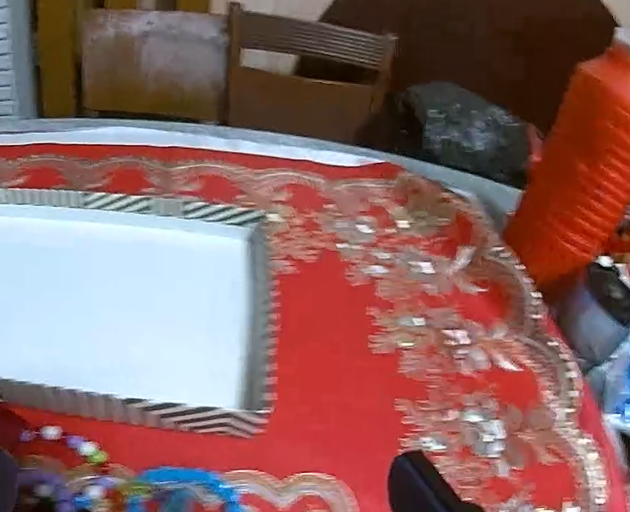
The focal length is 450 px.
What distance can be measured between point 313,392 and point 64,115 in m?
1.092

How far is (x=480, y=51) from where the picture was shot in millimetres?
1106

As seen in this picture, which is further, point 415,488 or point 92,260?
point 92,260

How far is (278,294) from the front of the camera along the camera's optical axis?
40.6 cm

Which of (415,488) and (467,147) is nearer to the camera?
(415,488)

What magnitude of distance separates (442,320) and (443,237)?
14.0 centimetres

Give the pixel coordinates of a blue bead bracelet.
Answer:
(183,508)

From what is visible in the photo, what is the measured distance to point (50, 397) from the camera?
235 millimetres

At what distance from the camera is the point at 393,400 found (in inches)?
13.58

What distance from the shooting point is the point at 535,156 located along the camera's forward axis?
949mm

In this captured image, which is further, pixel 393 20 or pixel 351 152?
pixel 393 20

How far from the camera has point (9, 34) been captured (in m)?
0.867

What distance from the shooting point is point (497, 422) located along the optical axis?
35.7 cm

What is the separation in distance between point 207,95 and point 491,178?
675 mm

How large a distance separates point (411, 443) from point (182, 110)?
95.9 cm

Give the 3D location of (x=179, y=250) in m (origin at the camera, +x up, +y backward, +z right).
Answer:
(0.006, -0.413, -0.128)

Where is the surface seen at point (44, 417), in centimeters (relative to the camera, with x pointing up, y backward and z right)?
(-10.5, -24.4, -17.7)

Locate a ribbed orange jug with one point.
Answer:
(593,189)

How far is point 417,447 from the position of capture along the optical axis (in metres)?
0.314
